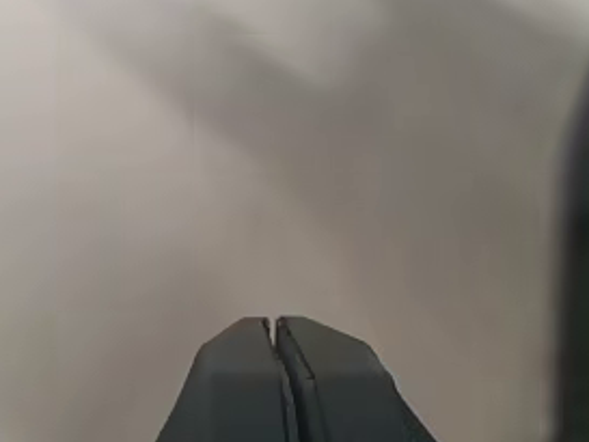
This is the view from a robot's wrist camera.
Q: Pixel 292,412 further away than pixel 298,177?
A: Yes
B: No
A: B
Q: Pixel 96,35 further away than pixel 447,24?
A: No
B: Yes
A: A
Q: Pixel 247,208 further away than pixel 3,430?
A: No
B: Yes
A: B
